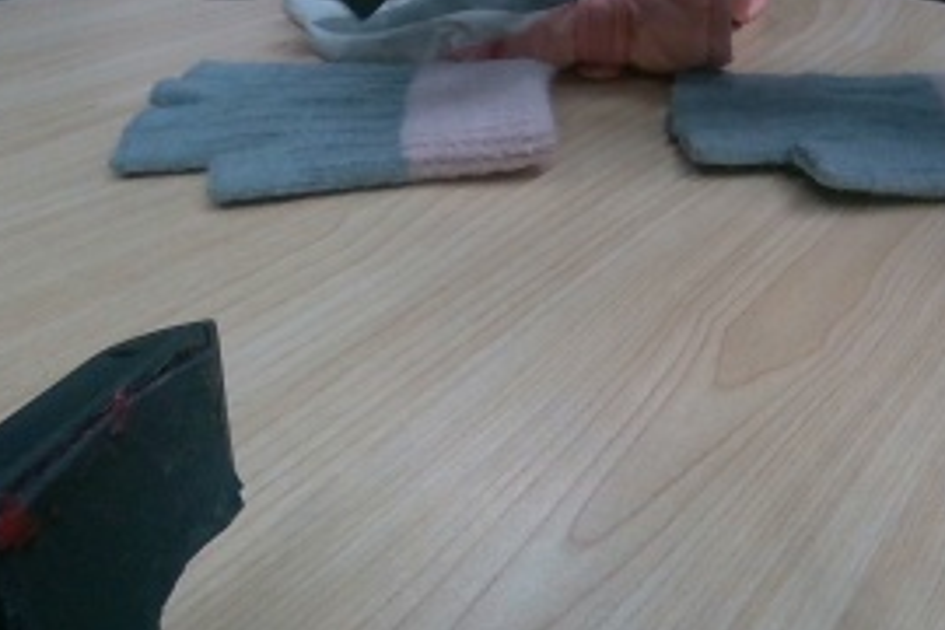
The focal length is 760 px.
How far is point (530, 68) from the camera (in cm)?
30.5
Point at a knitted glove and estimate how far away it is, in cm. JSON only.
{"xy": [292, 127], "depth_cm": 27.5}
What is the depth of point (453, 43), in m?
0.322
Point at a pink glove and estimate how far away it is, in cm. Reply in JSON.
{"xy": [652, 19], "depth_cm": 31.2}
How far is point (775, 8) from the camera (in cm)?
42.5
